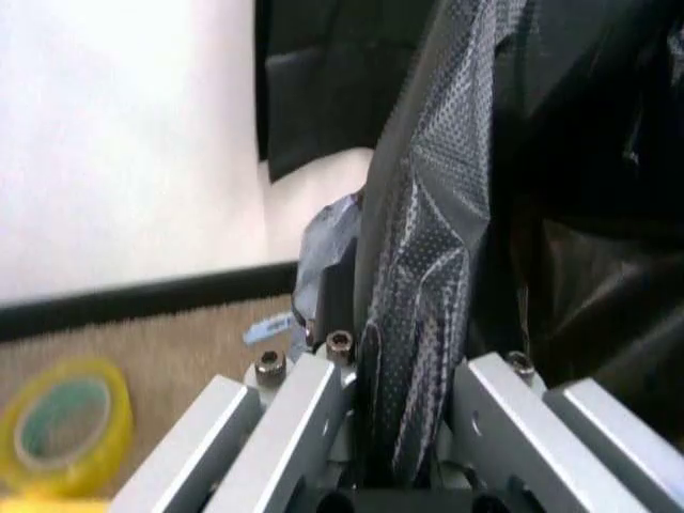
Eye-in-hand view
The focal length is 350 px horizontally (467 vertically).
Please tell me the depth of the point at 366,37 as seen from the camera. Approx. 40.6 cm
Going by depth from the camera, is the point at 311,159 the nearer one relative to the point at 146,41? No
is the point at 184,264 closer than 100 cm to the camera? Yes
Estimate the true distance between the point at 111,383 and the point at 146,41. Approx. 29.4 cm
